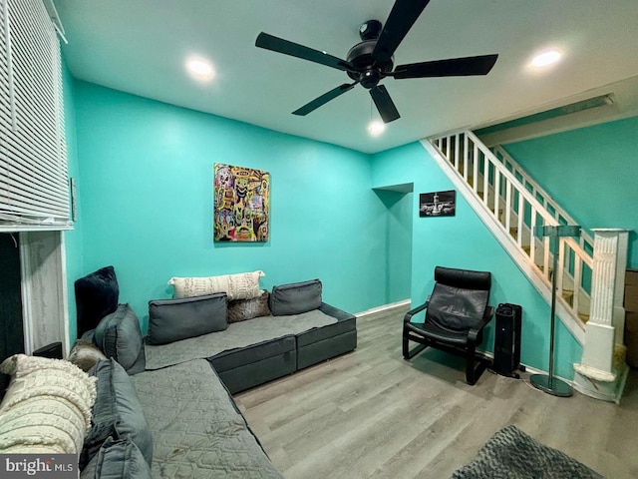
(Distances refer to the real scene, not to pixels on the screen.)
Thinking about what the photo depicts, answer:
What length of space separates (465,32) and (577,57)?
970 millimetres

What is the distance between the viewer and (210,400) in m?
1.54

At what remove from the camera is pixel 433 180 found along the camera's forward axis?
3.53 meters

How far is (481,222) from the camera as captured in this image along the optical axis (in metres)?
3.08

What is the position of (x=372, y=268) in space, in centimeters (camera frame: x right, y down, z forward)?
(94, 52, 445)

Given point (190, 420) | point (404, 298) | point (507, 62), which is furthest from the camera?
point (404, 298)

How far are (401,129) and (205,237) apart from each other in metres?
2.76

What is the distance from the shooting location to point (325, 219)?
384 centimetres

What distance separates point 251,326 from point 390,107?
7.96ft

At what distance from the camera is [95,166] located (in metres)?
2.28

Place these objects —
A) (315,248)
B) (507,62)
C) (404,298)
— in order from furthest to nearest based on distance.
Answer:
(404,298) > (315,248) > (507,62)

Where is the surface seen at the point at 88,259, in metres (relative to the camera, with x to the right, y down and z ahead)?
(-2.09, 0.18, 2.28)

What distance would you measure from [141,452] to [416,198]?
377 cm

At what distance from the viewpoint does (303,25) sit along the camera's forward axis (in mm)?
1593

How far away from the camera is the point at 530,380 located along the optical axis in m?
2.49

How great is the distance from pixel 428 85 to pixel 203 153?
7.72 feet

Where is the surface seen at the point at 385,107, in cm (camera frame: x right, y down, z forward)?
(48, -97, 184)

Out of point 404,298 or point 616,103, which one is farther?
point 404,298

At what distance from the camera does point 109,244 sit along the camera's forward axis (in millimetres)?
2365

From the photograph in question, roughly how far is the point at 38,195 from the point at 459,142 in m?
4.03

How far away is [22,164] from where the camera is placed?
1010 mm

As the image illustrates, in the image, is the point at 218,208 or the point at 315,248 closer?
the point at 218,208

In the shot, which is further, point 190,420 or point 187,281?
point 187,281
